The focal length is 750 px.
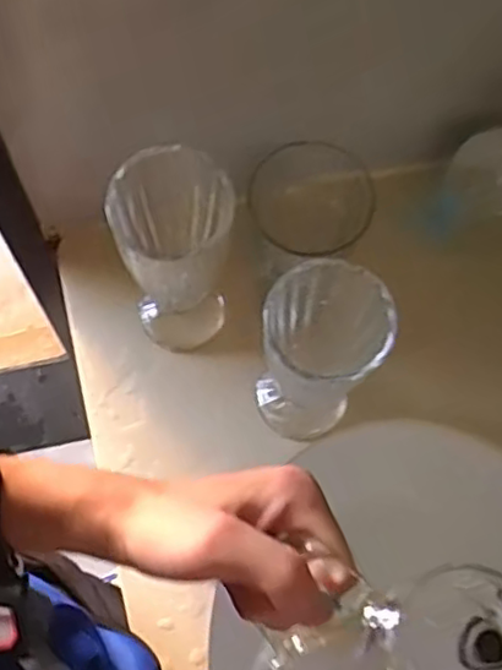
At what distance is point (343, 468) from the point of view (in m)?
0.612

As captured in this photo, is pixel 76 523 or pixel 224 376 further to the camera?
pixel 224 376

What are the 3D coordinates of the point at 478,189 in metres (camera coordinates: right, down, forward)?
(0.181, -0.115, 0.625)

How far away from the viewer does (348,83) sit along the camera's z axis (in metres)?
0.573

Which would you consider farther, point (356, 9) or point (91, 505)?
point (356, 9)

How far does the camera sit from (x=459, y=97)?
60.1 centimetres

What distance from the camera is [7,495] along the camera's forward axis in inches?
12.38

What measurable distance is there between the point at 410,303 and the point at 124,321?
0.816ft

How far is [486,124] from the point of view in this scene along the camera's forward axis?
625 millimetres

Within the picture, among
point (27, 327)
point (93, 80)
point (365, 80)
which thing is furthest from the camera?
point (27, 327)

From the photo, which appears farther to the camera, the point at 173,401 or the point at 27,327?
the point at 27,327

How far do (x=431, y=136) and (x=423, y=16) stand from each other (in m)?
0.125

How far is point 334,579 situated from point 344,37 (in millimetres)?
379

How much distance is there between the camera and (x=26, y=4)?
442 mm

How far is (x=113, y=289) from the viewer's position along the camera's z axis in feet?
2.153

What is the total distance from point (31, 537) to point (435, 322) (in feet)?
1.443

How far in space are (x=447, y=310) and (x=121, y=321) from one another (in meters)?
0.282

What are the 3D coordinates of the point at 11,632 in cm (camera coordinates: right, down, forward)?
(-10.3, 12.8, 31.0)

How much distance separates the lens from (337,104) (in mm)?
590

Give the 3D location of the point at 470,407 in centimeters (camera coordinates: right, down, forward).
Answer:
(19.0, 6.3, 66.0)

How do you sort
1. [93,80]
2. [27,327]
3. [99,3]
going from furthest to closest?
[27,327] > [93,80] > [99,3]

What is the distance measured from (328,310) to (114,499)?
0.244 m

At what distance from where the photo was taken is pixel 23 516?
0.316m
